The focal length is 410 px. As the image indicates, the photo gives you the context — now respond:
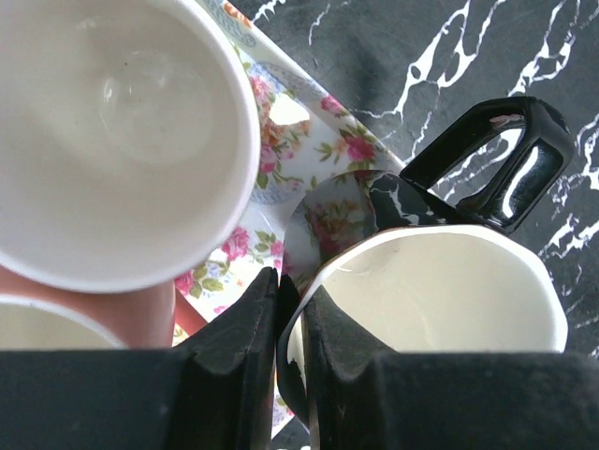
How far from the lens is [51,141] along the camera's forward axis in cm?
14.4

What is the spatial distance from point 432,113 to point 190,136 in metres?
0.126

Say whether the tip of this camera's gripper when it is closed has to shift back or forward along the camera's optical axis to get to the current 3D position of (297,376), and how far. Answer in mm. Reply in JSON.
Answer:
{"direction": "back", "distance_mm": 34}

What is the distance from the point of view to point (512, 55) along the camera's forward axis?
0.211 m

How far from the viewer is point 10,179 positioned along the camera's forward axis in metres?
0.119

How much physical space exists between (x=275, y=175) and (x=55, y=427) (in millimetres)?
184

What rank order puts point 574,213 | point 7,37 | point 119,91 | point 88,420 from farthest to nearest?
point 574,213 > point 119,91 > point 7,37 > point 88,420

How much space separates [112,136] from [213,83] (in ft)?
0.173

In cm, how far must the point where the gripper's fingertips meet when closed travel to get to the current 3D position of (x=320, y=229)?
2.7

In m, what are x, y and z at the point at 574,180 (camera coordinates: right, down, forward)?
(0.166, -0.027, 0.244)

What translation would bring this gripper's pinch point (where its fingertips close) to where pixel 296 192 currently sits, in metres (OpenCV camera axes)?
(0.002, -0.036, 0.066)

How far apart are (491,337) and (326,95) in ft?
0.401

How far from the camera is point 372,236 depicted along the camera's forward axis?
0.368ft

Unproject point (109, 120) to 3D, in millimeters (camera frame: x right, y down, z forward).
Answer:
(-86, -48, 183)

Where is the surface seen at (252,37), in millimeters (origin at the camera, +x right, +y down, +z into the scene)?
(-20, -81, 176)

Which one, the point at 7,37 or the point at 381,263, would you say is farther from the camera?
the point at 381,263

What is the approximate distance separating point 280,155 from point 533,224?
0.164 m

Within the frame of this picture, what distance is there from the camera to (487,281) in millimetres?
132

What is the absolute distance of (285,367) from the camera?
4.37 inches

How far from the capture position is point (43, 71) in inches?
5.13

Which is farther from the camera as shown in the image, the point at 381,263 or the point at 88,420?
the point at 381,263

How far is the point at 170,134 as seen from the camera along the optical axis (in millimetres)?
190

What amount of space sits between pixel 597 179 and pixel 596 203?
0.054 ft

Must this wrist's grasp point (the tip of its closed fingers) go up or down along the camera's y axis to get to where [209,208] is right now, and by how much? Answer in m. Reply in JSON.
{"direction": "up", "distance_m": 0.024}

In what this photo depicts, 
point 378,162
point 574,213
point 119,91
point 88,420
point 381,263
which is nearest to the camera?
point 88,420

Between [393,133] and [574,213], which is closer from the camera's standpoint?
[393,133]

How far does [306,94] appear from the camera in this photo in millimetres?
191
